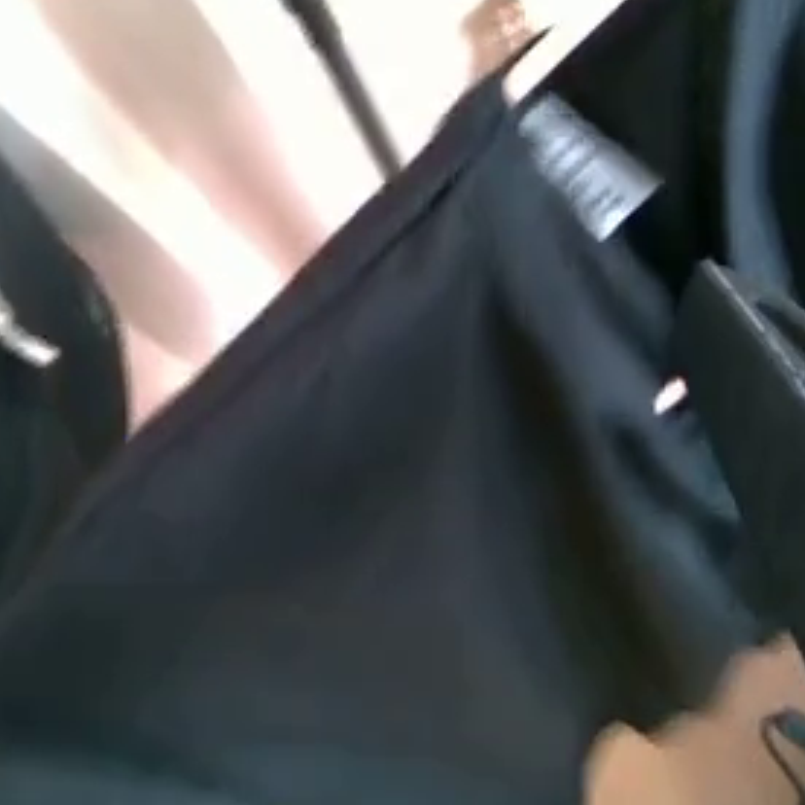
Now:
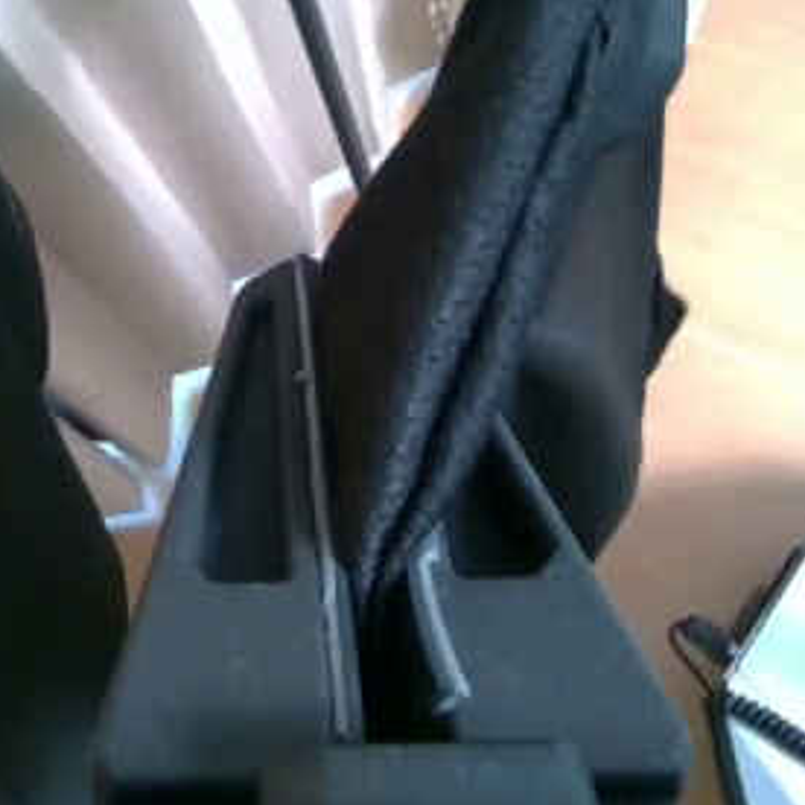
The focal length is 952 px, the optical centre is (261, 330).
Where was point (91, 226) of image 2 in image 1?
[178, 308]
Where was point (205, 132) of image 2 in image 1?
[290, 210]
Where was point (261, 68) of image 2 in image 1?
[345, 142]
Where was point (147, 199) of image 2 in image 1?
[233, 278]
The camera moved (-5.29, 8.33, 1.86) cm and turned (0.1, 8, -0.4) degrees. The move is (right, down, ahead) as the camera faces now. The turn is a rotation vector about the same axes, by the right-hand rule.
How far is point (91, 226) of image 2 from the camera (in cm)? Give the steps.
In image 1: (178, 308)
Lens distortion: small
Corrected for the turn = (178, 308) rotated by (-0.1, -8, 0.4) degrees = (42, 308)
Parallax in y = 308 - 226 = 82 px
Pixels from centre = 308 - 330 = -22 px
Depth = (focal length · move down - pixels from centre · move ahead) / parallax = (952 · 8.33 - (-22) · 1.86) / 82 = (7930.16 - (-40.92)) / 82 = 7971.08 / 82 = 97.2 cm
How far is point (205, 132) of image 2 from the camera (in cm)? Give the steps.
In image 1: (290, 210)
Lens distortion: small
Corrected for the turn = (290, 210) rotated by (-0.1, -8, 0.4) degrees = (158, 211)
Parallax in y = 211 - 132 = 79 px
Pixels from centre = 211 - 330 = -119 px
Depth = (focal length · move down - pixels from centre · move ahead) / parallax = (952 · 8.33 - (-119) · 1.86) / 79 = (7930.16 - (-221.34)) / 79 = 8151.5 / 79 = 103.2 cm
